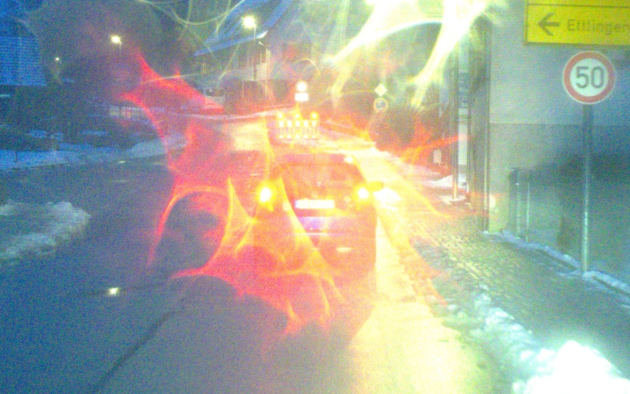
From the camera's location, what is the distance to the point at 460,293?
51.1 ft

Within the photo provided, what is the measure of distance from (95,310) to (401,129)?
47724 mm

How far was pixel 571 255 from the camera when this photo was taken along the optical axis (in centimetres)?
1874

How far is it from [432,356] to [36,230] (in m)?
14.1

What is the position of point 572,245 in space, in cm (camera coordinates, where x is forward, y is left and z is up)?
(1868, -330, -62)

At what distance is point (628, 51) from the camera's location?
16.2 metres

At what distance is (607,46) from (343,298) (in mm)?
4068

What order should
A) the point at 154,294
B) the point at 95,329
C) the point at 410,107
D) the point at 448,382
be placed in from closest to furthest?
1. the point at 448,382
2. the point at 95,329
3. the point at 154,294
4. the point at 410,107

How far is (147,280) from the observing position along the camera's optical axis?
17.8m

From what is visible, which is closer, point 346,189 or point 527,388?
point 527,388

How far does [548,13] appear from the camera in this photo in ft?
53.1

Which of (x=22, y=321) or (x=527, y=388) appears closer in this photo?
(x=527, y=388)

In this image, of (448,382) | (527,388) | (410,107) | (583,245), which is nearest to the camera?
(527,388)

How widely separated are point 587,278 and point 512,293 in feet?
6.11

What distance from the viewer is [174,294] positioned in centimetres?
1598

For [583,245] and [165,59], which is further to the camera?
[165,59]

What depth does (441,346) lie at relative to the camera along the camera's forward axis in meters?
11.7

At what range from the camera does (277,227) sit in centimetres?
1892

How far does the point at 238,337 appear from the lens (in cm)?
1213

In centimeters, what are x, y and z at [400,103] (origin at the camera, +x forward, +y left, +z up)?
(6150, -360, 391)

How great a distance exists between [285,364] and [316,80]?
2414 inches

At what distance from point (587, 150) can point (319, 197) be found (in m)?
3.99

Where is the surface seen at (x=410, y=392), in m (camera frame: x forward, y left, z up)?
(9.56, -0.63, -1.27)
